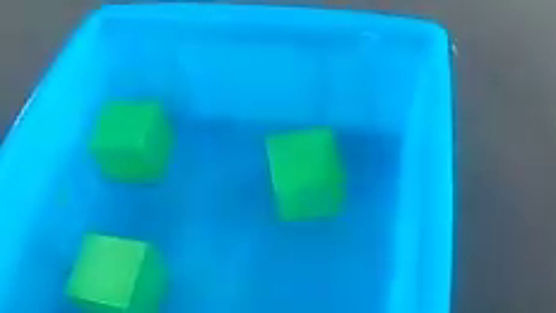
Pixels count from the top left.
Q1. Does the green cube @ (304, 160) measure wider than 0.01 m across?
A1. Yep.

